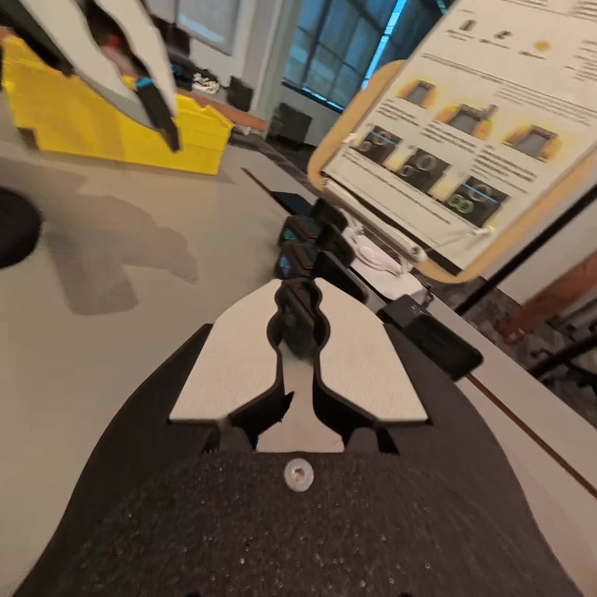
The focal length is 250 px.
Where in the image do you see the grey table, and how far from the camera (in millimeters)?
(161,323), 234 millimeters

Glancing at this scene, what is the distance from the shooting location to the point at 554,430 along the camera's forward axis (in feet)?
1.188

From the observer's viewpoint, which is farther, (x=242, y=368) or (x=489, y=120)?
(x=489, y=120)

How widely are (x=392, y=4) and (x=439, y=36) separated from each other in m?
6.050

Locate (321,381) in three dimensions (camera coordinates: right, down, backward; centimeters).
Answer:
(0.7, 2.4, -7.3)

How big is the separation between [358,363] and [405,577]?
4.6 centimetres

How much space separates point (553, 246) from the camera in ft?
9.281

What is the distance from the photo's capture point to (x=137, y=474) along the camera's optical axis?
5.3 centimetres

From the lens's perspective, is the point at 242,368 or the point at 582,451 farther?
the point at 582,451

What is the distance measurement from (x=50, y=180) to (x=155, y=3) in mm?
4013

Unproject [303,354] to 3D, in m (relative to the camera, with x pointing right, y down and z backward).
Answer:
(0.006, 0.059, -0.266)

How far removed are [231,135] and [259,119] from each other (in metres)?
3.203

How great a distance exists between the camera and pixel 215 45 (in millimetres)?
3233

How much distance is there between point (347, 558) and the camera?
40 mm

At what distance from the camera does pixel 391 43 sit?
4.592 m

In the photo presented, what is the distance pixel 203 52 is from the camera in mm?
3177

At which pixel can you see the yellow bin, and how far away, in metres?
(80, 122), 0.354 metres

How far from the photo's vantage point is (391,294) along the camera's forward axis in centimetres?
45.3
